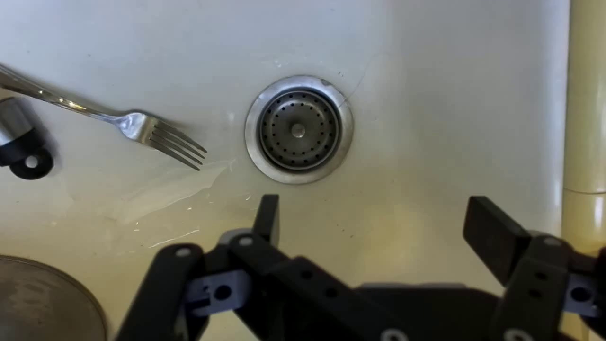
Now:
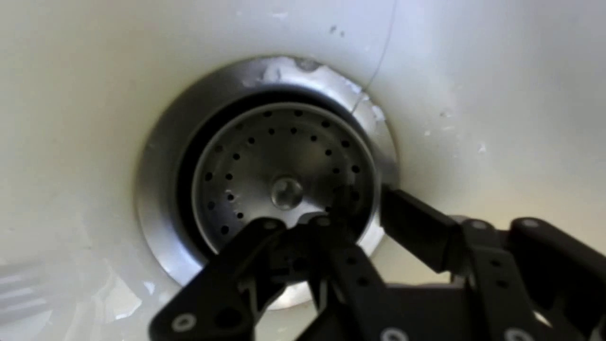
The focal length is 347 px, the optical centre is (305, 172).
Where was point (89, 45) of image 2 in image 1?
[253, 56]
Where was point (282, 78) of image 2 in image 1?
[314, 85]
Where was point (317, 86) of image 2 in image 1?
[327, 93]
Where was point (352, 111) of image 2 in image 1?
[338, 106]
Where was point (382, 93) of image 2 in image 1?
[353, 102]
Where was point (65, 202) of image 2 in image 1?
[223, 109]
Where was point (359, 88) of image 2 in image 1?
[344, 98]
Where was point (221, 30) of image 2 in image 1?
[298, 62]
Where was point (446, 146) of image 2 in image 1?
[375, 133]
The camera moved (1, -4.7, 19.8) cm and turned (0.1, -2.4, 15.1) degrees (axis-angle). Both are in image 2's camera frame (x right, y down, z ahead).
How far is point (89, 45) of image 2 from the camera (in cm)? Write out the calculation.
Same point in image 1: (253, 56)
Lens distortion: small
Without the rotation = (253, 56) rotated by (-0.1, 2.4, -15.1) degrees = (240, 73)
Parallax in x = 240 − 89 = 151 px
Pixels from centre = 240 − 305 = -65 px
Depth = (focal length × move right − pixels from centre × move ahead) ÷ parallax = (347 × 1 − (-65) × 19.8) ÷ 151 = (347 − (-1287)) ÷ 151 = 1634 ÷ 151 = 10.8 cm
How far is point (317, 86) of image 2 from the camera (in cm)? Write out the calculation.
Same point in image 1: (327, 93)
Lens distortion: small
Without the rotation = (327, 93) rotated by (-0.1, 2.4, -15.1) degrees = (320, 89)
Parallax in x = 320 − 317 = 3 px, too small to triangulate
Depth by eye ≈ 13.6 cm
